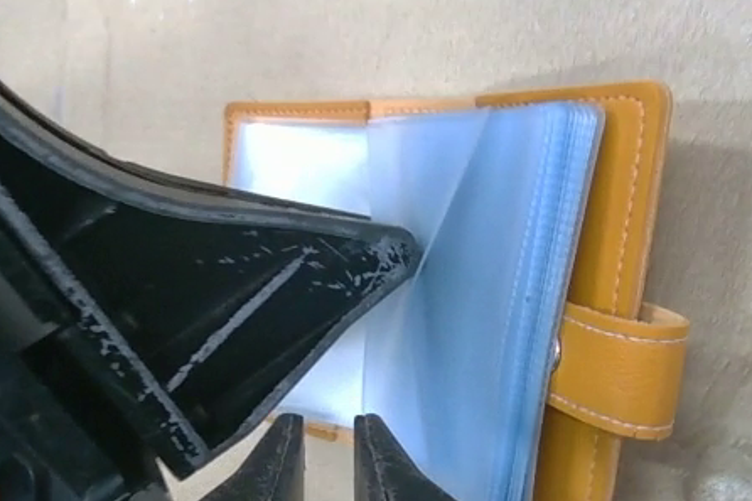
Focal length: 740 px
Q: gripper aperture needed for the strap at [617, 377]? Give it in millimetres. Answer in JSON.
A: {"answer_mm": 22}
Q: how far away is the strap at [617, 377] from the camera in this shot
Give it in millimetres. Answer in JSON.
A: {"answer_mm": 136}
